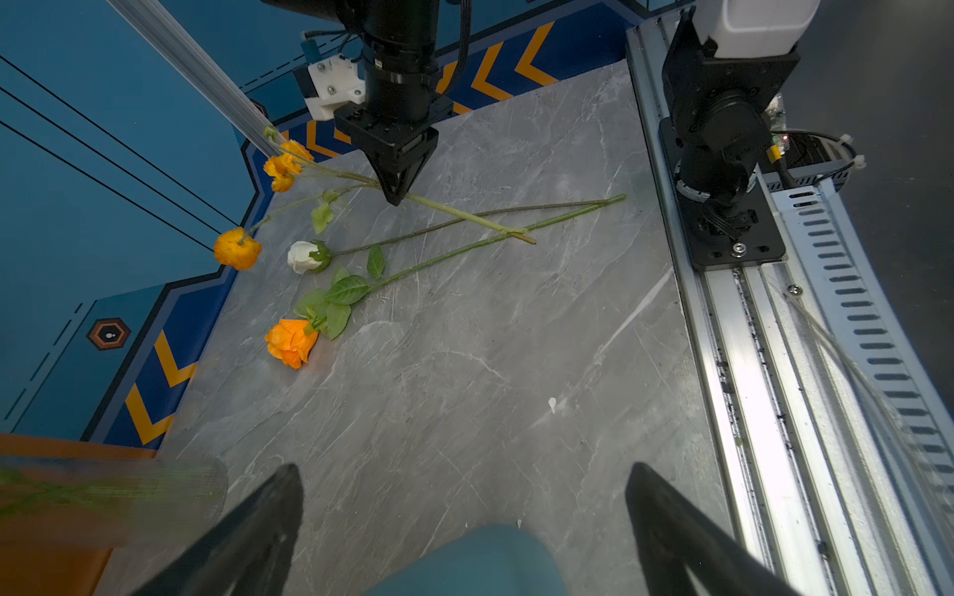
What direction, left or right, puts the gripper in line with the orange flower at column 289, row 342? Confirmed: left.
Robot self-check: advance 0.7 meters in gripper direction; still short of the orange flower at column 289, row 342? No
